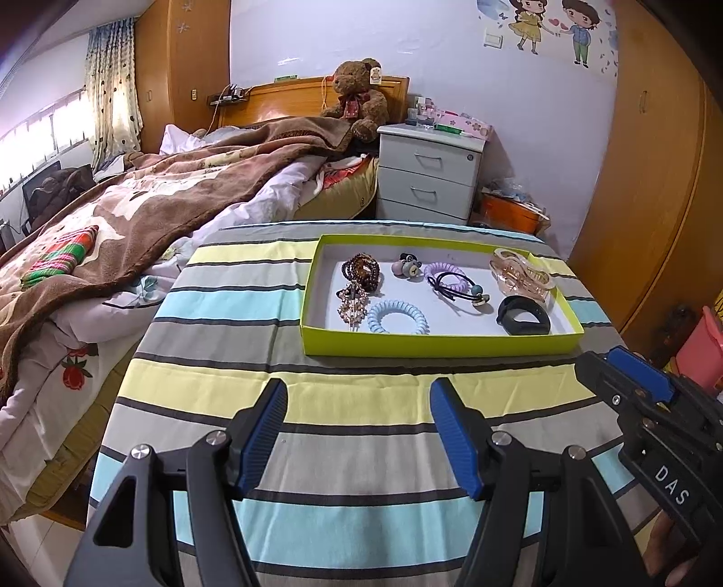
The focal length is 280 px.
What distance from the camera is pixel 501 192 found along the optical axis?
1.124m

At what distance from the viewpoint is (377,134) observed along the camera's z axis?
0.938 m

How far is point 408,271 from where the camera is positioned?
29.6 centimetres

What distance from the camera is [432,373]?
0.220 m

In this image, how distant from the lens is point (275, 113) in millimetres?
1417

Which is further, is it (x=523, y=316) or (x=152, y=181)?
(x=152, y=181)

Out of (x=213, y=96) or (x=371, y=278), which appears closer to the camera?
(x=371, y=278)

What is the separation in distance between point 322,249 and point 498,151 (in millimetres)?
1287

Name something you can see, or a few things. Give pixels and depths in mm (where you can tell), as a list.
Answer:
- blue coil tie (398, 317)
- striped tablecloth (344, 434): 180 mm
- jewelled hairpin (353, 304): 269 mm
- brown blanket (149, 212): 536 mm
- black wristband (524, 315)
- bear hair tie (407, 267)

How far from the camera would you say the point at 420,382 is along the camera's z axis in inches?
8.39

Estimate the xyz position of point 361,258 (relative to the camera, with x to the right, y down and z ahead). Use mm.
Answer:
(4, -57, 300)

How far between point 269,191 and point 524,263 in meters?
0.595

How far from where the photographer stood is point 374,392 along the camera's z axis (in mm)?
206

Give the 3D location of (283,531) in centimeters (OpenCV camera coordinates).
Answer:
(-4.6, 13.6, 12.7)

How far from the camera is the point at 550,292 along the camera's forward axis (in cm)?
27.2

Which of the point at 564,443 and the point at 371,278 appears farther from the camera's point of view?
the point at 371,278

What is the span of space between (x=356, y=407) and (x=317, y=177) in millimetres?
854

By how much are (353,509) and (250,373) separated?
13.2 centimetres
